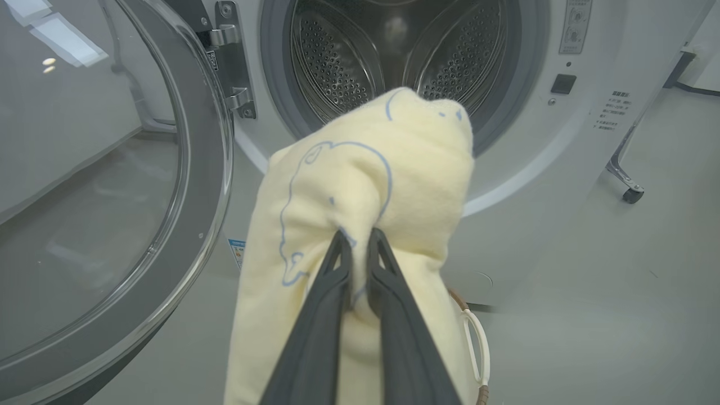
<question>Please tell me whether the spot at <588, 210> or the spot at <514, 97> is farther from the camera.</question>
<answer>The spot at <588, 210>.</answer>
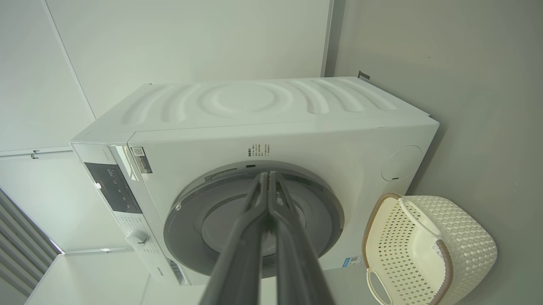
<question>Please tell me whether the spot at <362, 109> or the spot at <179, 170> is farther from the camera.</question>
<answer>The spot at <362, 109>.</answer>
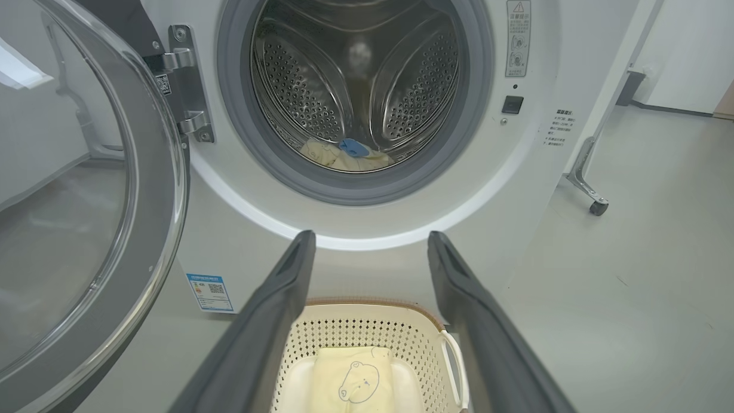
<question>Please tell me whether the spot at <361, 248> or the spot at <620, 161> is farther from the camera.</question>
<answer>The spot at <620, 161>.</answer>
